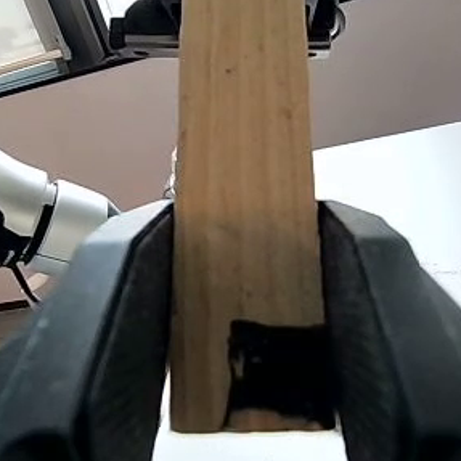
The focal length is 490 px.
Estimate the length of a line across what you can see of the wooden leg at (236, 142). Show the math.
Physical size ~ 2.8 cm
Endpoints: (179, 142), (309, 142)
Apparent size = 309 - 179 = 130 px
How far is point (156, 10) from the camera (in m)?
0.206
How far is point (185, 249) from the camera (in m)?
0.097
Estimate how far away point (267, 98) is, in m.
0.109
